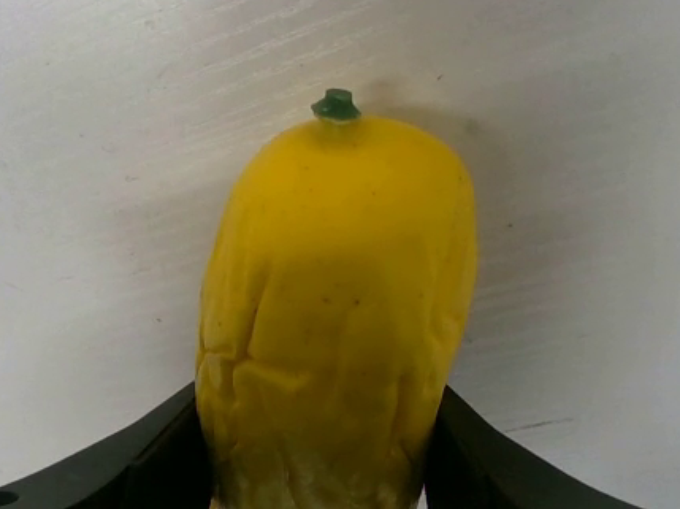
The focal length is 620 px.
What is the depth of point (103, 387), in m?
0.156
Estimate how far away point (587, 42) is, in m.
0.102
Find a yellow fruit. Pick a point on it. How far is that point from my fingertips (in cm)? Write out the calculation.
Where the fingertips would meet: at (321, 388), depth ≈ 14.9 cm
Yellow fruit: at (338, 286), depth ≈ 8.7 cm
Forward = object depth − fingertip depth = 8.7 − 14.9 = -6.2 cm
Right of the fingertips ≈ 0.5 cm
Down from the fingertips ≈ -2.1 cm
Distance = √(forward² + right² + down²) = √((-6.2)² + 0.5² + (-2.1)²) = 6.6 cm
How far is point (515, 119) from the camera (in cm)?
11.0
